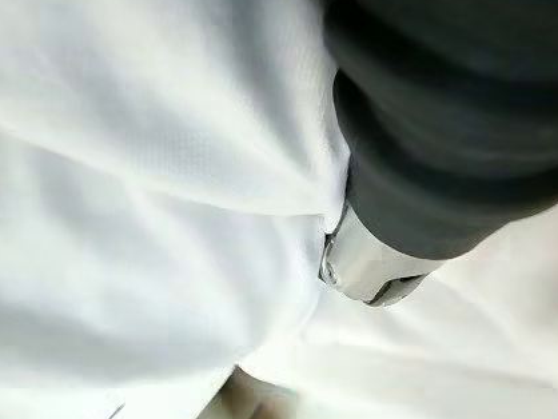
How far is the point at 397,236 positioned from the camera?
7.0 cm

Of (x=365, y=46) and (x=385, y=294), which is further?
(x=385, y=294)

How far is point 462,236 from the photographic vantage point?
0.229 feet

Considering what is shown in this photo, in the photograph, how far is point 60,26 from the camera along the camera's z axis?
7.0 cm

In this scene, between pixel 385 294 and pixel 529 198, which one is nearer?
pixel 529 198

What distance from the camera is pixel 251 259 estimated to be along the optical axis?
0.338ft

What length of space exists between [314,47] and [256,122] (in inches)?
0.56

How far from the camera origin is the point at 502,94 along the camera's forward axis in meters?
0.049

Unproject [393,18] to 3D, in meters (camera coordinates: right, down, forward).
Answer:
(0.013, -0.022, 0.050)

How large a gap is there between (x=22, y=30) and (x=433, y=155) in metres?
0.071

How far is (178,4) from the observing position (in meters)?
0.062

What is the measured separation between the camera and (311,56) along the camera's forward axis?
64 mm

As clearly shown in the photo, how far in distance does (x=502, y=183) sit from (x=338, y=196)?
0.085 ft

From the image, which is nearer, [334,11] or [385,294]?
[334,11]

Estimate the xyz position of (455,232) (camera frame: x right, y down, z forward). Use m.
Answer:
(0.029, 0.004, 0.069)

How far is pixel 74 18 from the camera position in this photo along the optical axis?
0.068m

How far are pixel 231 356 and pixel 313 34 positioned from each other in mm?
86

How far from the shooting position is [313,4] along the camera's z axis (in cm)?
6.3

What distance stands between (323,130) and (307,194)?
0.042ft

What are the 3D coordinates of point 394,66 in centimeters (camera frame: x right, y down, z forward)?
(1.4, -1.7, 5.2)

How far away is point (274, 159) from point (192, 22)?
24mm
